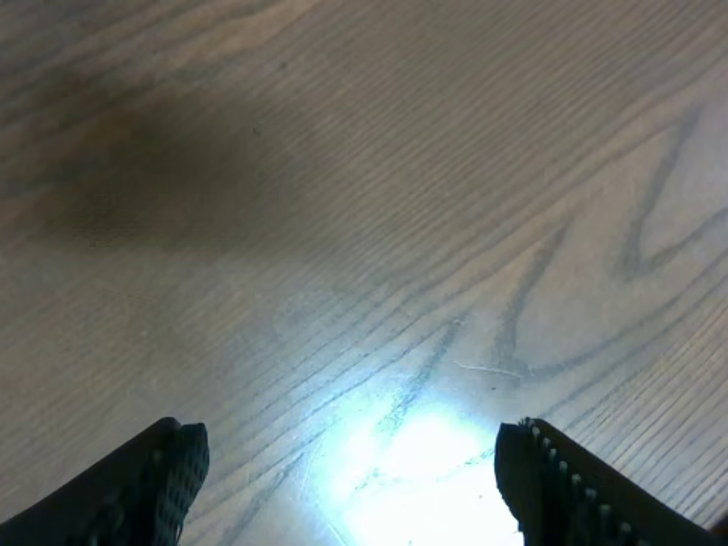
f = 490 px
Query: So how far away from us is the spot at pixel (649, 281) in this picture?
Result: It's 29.3 centimetres away.
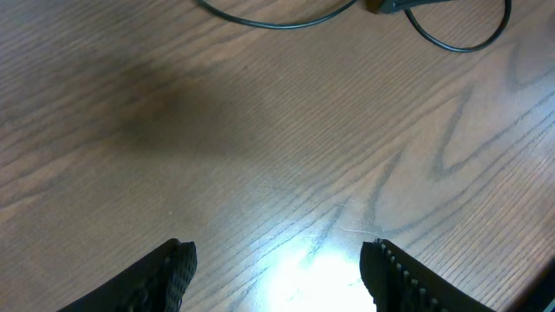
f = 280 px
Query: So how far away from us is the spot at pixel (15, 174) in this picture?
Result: It's 24.2 centimetres away.
